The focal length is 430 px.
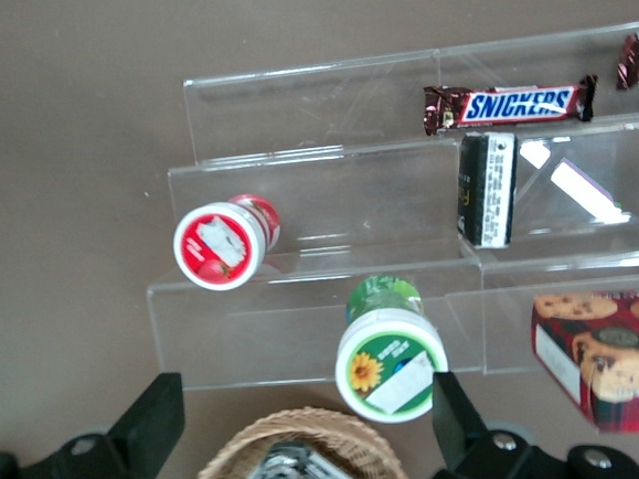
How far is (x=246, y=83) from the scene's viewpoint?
1.353ft

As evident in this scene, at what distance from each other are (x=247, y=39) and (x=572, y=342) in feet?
1.21

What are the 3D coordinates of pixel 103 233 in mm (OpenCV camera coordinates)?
(-229, -7, 458)

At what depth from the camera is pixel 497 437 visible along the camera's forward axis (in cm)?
9.5

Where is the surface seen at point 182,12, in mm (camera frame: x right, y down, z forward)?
(-131, -218, 405)

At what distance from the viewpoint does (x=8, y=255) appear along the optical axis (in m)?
0.47

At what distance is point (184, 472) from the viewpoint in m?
0.51

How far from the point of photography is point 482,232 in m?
0.28

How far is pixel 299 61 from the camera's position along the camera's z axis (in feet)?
1.33

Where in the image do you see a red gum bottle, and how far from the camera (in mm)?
[222,243], 269 mm

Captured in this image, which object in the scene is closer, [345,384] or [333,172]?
[345,384]

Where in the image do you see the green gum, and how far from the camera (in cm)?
(391,362), 20.7 cm

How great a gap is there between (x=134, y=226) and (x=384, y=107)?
0.29m

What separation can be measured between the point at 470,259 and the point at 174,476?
44.3 cm

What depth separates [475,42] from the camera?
1.262ft

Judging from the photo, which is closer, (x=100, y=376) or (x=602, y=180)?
(x=602, y=180)

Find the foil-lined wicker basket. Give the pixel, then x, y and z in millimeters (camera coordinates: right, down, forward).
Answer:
(297, 450), at (-21, 202, 409)

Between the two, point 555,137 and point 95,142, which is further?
point 95,142

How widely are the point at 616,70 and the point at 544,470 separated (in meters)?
0.42

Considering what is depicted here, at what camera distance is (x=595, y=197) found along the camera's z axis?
15.55 inches
